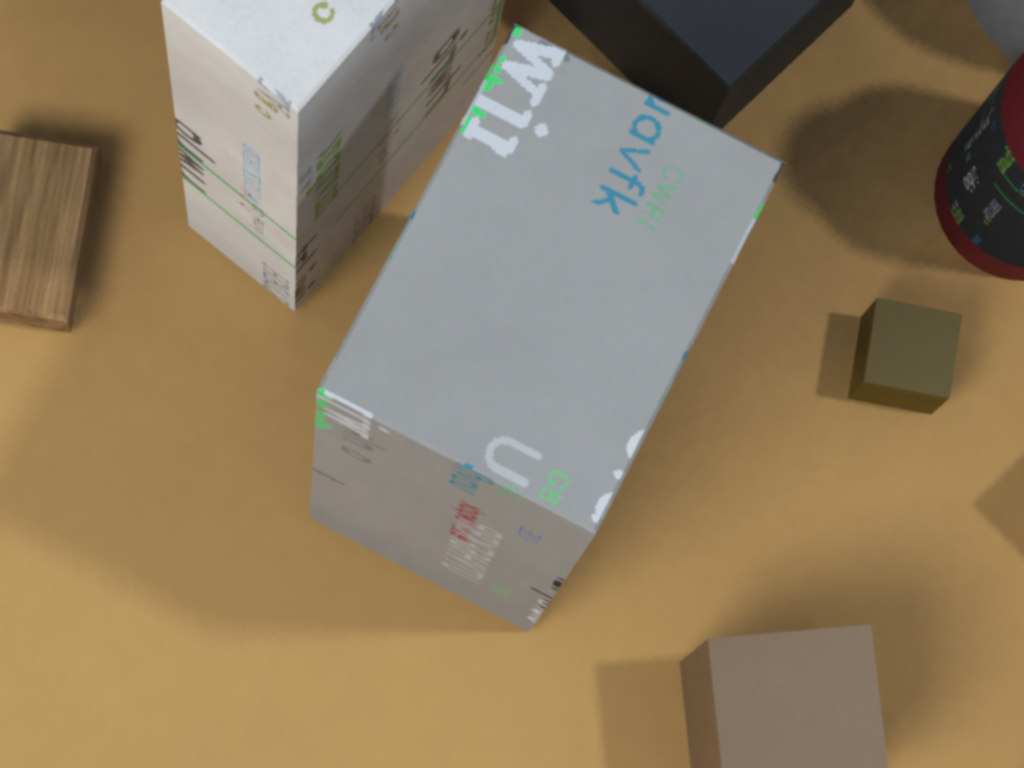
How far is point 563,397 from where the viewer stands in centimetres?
63.0

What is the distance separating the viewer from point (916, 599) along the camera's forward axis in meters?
0.81

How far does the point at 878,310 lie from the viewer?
2.615 feet

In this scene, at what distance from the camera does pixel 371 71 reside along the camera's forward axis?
0.66 meters

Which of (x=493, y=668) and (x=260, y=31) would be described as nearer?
(x=260, y=31)

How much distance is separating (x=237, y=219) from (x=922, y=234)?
193 mm

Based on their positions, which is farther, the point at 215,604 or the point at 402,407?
the point at 215,604

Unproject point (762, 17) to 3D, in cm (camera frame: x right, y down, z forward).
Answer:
(6.4, -9.4, 77.5)

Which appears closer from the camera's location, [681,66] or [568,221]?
[568,221]

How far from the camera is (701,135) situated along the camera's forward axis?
64.4 cm

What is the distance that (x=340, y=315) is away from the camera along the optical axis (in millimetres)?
810

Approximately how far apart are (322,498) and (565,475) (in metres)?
0.14

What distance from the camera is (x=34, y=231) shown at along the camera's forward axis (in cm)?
79.1

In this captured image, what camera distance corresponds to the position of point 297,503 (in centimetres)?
79.9

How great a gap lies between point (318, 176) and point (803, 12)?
0.15 metres

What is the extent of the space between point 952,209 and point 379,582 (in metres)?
0.18

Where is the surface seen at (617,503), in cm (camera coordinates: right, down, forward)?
(2.8, 3.2, 80.5)

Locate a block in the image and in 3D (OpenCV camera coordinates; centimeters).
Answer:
(905, 356), at (10.4, -0.7, 79.5)
